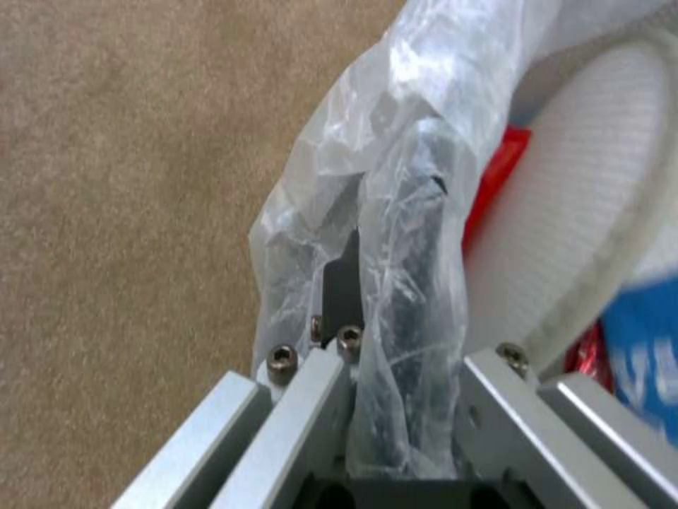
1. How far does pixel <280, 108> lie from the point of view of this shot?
about 53.6 cm
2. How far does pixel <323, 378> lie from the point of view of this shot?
about 8.2 cm
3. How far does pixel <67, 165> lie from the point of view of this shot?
about 38.5 cm
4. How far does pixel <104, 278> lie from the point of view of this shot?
about 35.6 cm
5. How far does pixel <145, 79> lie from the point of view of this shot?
about 46.5 cm
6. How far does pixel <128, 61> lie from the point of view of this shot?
about 46.7 cm
